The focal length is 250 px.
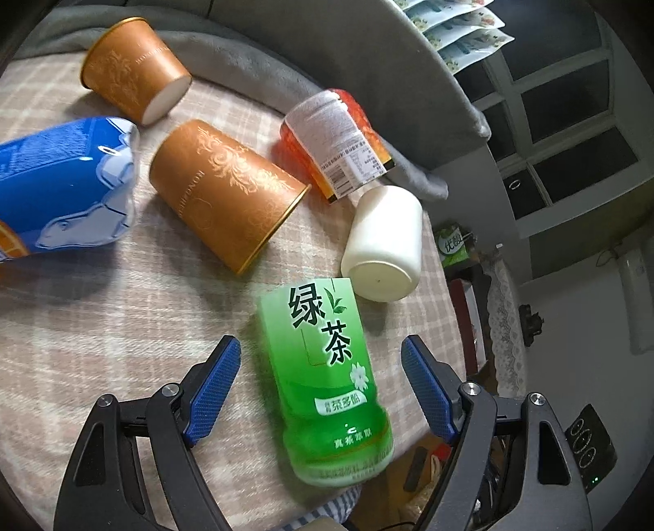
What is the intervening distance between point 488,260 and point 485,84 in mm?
976

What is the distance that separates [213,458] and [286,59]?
15.12 inches

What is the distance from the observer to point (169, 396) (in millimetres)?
67

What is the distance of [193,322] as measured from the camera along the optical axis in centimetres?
13.2

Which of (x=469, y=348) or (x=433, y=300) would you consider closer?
(x=433, y=300)

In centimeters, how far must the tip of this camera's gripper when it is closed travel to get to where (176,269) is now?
9.5

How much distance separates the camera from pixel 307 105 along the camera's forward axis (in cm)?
18.3

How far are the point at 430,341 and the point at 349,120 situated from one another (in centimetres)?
28.5

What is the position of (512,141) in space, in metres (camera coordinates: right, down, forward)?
(1.334, -0.916, 1.208)

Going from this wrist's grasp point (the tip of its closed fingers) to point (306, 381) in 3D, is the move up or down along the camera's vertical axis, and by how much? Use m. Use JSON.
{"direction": "down", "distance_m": 0.020}

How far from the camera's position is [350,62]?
0.777ft

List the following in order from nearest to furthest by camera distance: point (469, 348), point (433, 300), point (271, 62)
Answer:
1. point (271, 62)
2. point (433, 300)
3. point (469, 348)

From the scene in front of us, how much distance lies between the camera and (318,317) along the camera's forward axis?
124 millimetres

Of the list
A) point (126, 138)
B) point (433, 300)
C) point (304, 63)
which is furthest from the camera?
point (433, 300)

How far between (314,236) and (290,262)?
43 millimetres

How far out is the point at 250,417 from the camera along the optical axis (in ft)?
0.435

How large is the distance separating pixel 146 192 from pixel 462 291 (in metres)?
0.783

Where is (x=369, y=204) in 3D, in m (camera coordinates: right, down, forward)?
(0.045, -0.065, 0.233)

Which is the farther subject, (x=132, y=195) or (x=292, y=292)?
(x=292, y=292)

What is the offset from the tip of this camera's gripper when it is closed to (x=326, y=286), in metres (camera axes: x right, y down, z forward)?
(0.002, -0.027, 0.000)

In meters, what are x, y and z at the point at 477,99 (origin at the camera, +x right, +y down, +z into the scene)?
(0.874, -0.967, 0.964)

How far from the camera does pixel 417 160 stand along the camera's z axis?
1.408 feet

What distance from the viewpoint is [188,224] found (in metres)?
0.127

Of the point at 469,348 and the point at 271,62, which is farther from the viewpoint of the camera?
the point at 469,348

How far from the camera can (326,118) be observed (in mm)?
185

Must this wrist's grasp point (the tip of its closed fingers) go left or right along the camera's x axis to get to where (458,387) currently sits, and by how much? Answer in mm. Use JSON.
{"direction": "right", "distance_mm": 49}

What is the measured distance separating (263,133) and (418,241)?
7.32 inches
